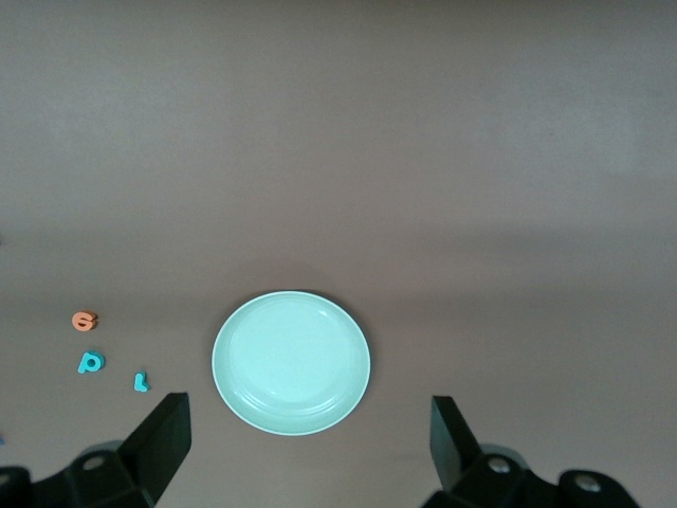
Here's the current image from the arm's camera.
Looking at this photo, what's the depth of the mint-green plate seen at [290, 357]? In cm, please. 53.1cm.
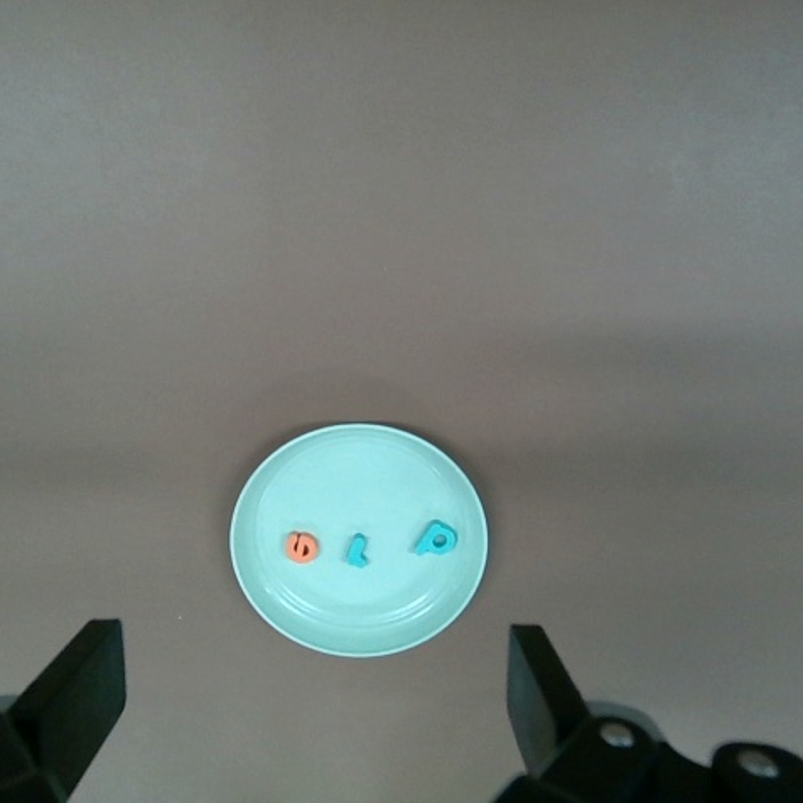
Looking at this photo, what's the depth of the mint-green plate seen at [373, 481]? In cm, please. 50.8cm.
